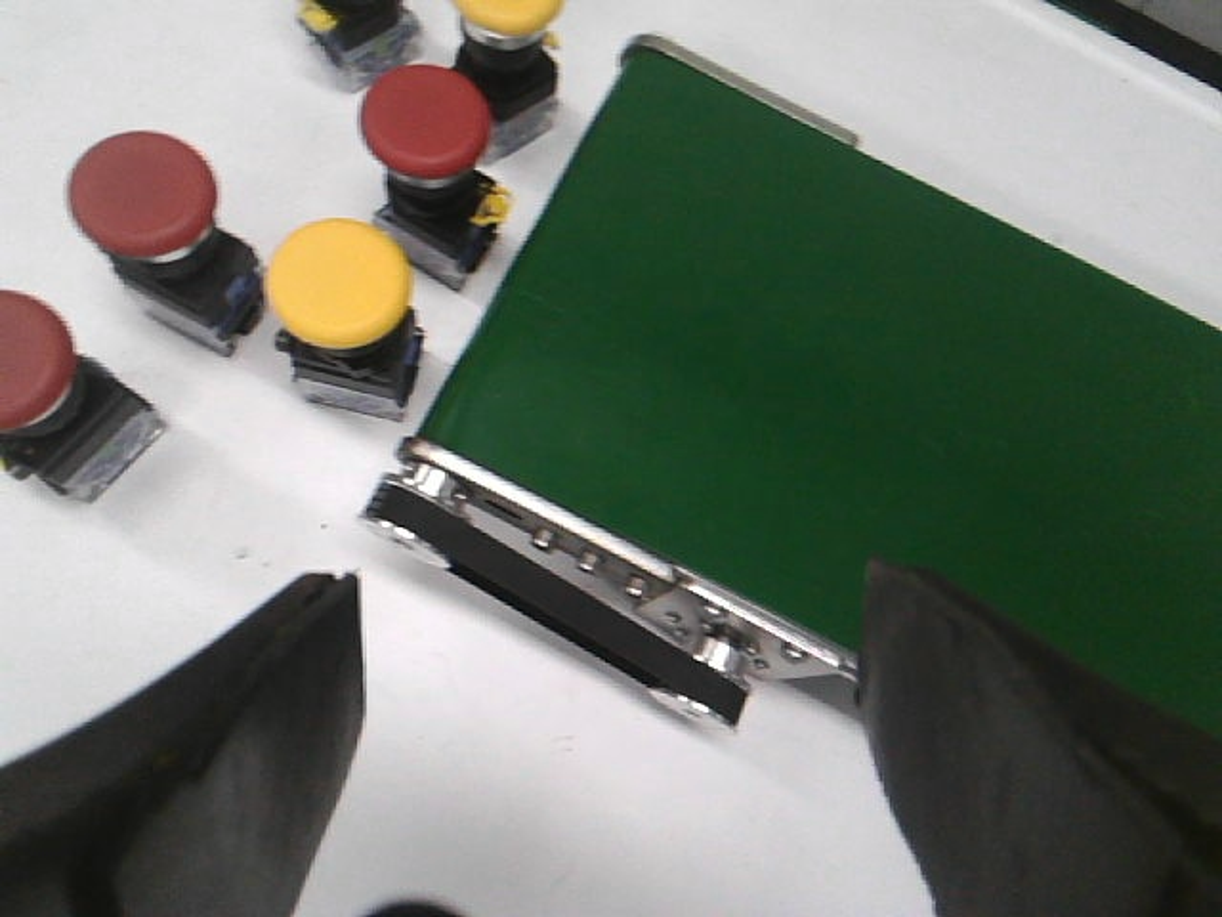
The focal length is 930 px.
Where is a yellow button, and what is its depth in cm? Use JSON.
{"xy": [337, 281], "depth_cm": 25.3}
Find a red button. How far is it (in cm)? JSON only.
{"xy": [142, 190], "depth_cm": 25.3}
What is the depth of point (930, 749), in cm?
9.9
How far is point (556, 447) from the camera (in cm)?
25.4
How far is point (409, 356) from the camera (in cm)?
29.7
